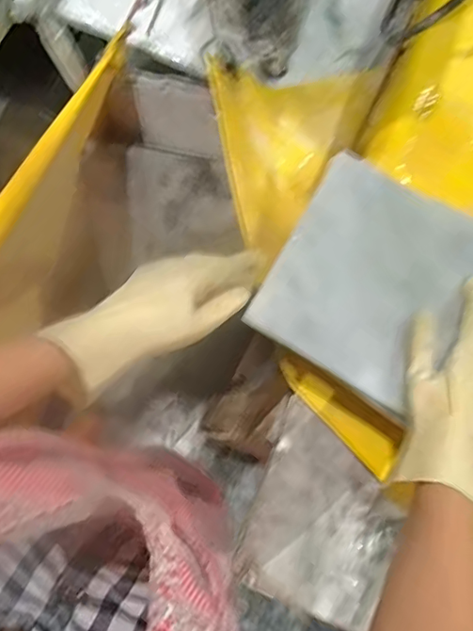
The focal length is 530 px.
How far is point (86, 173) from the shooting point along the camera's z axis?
77.2 cm

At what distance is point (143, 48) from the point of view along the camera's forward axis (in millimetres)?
657

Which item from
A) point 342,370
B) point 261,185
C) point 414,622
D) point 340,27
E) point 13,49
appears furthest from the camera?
point 13,49

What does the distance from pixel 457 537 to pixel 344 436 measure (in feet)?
0.513

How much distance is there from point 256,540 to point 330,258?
26.0cm

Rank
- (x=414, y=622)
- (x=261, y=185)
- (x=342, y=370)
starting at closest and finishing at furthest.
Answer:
(x=414, y=622), (x=342, y=370), (x=261, y=185)

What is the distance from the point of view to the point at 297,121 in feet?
2.071

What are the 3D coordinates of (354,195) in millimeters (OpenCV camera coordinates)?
(111, -116, 512)

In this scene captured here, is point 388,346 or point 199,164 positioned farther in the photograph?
point 199,164

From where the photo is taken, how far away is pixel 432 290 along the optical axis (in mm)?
512

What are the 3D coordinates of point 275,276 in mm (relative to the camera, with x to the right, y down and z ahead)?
(35, -38, 496)

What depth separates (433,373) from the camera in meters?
0.472

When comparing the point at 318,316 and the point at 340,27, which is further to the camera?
the point at 340,27

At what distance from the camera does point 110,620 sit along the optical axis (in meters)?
0.250

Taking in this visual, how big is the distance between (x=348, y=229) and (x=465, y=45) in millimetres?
310

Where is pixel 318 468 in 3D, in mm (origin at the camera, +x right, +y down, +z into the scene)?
(73, 138, 509)

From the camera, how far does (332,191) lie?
0.507m

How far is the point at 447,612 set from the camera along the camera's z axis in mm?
332

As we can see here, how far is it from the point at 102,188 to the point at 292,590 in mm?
602

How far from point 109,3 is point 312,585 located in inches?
28.32

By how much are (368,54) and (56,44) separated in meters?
0.411

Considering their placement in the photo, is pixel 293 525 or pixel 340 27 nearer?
pixel 293 525

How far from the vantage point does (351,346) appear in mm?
498
